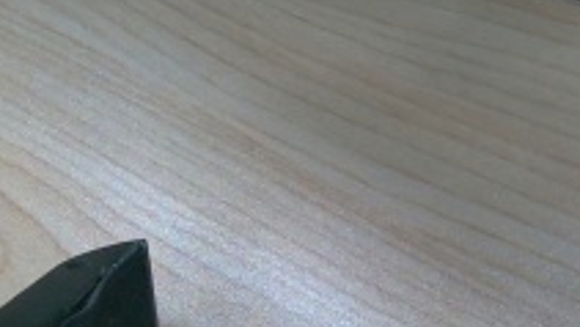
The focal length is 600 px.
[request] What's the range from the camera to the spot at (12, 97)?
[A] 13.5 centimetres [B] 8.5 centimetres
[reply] [A]
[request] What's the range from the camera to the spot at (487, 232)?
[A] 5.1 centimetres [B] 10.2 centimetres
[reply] [B]
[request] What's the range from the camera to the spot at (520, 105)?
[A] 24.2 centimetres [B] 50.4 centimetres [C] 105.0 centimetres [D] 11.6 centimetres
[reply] [D]
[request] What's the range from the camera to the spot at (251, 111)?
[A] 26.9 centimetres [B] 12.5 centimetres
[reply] [B]
